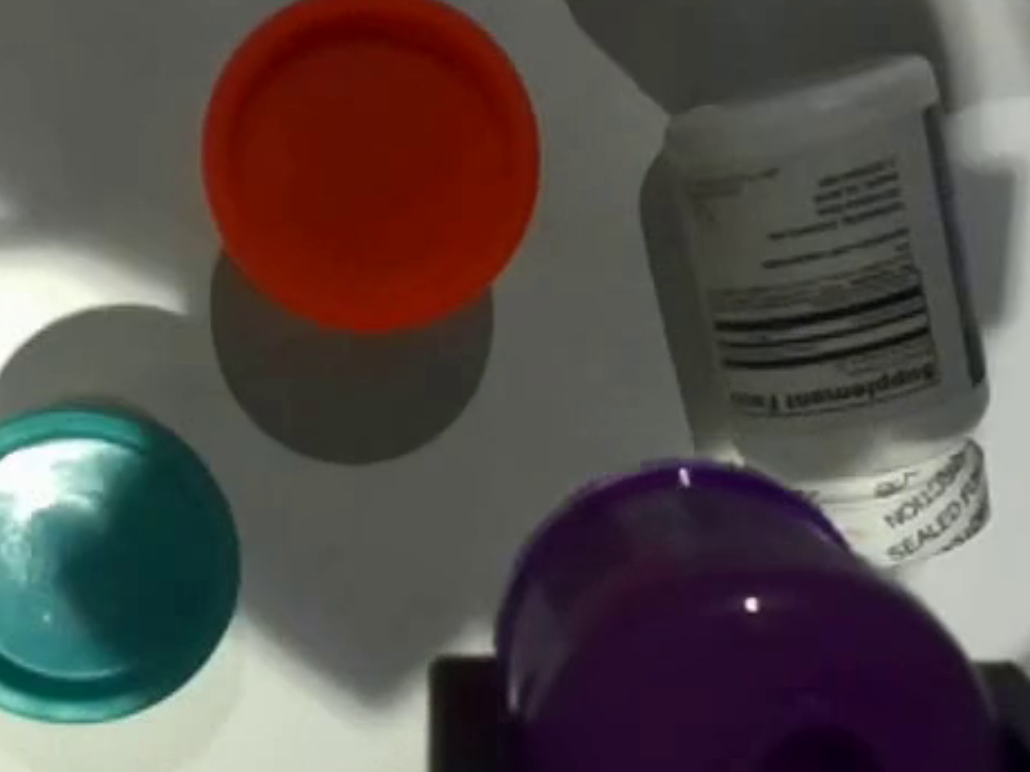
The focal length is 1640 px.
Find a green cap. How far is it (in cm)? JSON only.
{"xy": [72, 533], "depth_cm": 25.2}
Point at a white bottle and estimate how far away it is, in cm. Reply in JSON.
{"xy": [809, 164], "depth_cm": 26.3}
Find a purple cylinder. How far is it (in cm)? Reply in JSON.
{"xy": [748, 708], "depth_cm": 14.4}
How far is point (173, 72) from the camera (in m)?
0.289
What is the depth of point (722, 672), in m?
0.144
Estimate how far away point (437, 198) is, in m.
0.249
